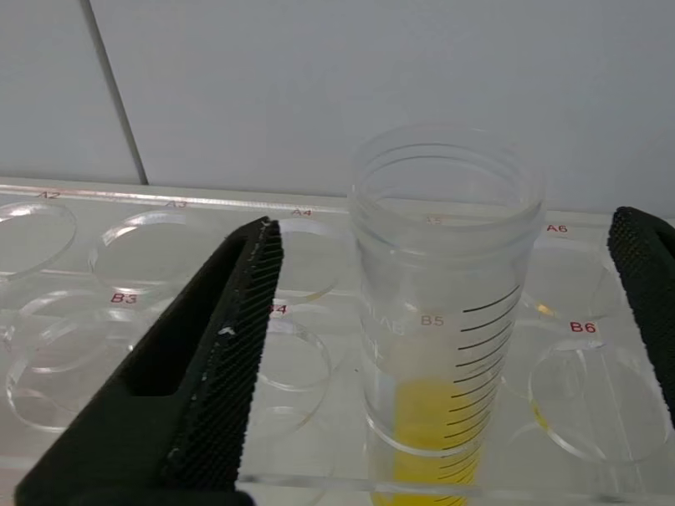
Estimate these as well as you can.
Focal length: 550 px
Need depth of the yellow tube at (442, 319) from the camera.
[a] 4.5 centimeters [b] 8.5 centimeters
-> b
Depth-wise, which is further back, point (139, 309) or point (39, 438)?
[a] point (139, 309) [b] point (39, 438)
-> a
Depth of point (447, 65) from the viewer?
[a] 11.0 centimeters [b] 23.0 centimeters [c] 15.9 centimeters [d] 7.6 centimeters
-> b
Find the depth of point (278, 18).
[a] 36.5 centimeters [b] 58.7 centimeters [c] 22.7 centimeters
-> c
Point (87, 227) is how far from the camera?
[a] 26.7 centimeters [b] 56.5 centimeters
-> a
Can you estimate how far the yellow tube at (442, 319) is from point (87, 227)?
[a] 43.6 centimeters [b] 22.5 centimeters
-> b
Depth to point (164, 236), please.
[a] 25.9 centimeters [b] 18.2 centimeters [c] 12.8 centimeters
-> a
